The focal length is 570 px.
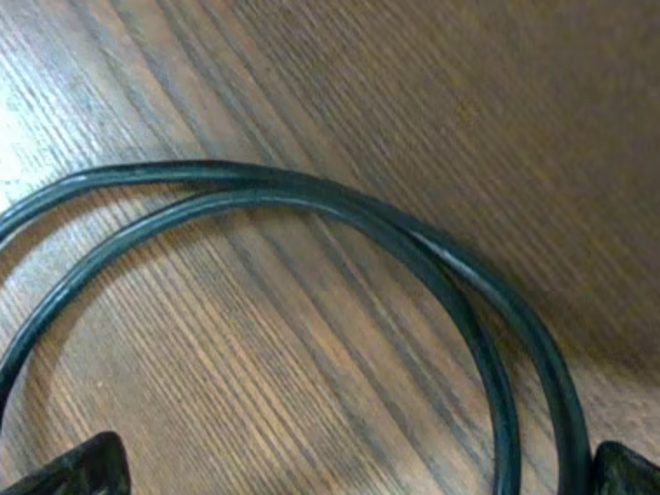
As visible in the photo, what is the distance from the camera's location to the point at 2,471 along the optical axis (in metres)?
0.164

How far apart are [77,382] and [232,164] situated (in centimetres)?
7.5

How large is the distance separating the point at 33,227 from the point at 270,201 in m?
0.075

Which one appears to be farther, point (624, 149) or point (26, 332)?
point (26, 332)

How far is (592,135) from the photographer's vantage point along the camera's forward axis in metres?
0.134

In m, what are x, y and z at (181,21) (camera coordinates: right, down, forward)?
(-0.042, -0.064, 0.165)

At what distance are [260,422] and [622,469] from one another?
9.2 centimetres

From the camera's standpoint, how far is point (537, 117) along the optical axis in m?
0.138

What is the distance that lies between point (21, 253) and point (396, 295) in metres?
0.111

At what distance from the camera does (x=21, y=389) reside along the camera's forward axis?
0.165m

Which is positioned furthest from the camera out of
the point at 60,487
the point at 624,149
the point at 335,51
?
the point at 335,51

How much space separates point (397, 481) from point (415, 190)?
2.85 inches

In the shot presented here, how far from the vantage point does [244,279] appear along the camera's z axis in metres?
0.152

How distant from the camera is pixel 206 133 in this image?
159mm

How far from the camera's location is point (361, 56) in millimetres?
151

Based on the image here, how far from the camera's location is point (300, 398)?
5.69 inches

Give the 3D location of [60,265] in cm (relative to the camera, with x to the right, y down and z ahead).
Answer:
(-7.7, 0.5, 16.6)

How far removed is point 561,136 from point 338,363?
0.079 metres

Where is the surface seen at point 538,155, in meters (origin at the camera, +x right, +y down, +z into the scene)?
(0.051, -0.022, 0.137)

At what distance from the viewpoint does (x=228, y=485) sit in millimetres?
147

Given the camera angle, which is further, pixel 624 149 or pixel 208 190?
pixel 208 190

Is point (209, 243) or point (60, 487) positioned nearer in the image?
point (60, 487)

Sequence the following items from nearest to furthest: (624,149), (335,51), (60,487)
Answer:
1. (60,487)
2. (624,149)
3. (335,51)
